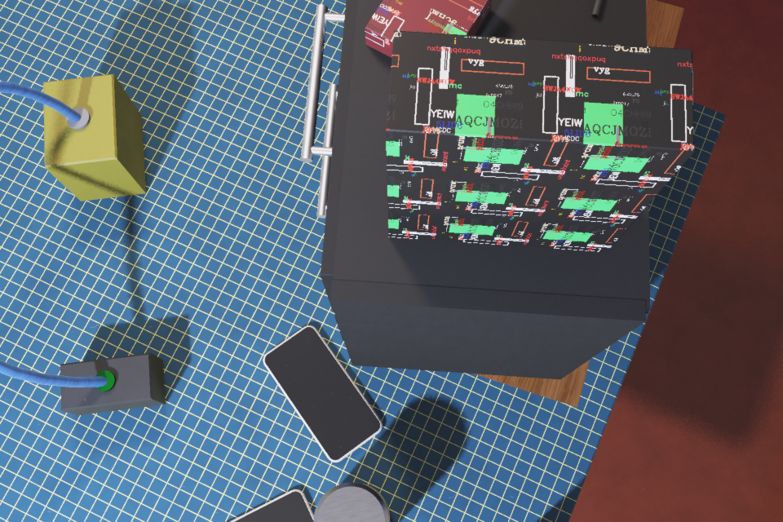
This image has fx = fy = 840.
The distance separating the box at 531,138 and the phone at 322,393 is roughly 55.9 centimetres.
The straight-line distance between the spot at pixel 749,239 and the spot at pixel 344,449 is 131.6 centimetres.
Of the box at 531,138 and the spot at pixel 344,449, the one sitting further away is the spot at pixel 344,449.
The camera is separated from the phone at 322,393 by 94.7 centimetres.
The distance between the camera and the spot at pixel 149,342 comes out to 97.2 centimetres.
